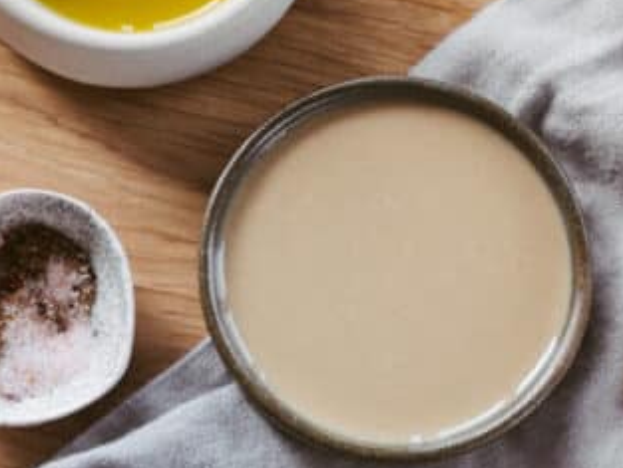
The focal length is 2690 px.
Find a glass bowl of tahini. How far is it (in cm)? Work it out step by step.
Position in the image: (397, 267)
Endpoints: (209, 210), (584, 329)
Span in pixels = √((584 − 209)² + (329 − 210)²) = 393 px
Physical span ≈ 7.8 cm
Distance = focal length × physical span ÷ span in pixels = 2690 × 7.8 ÷ 393 = 53.4 cm
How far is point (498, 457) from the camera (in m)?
0.539
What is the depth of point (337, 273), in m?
0.536
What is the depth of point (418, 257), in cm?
53.6
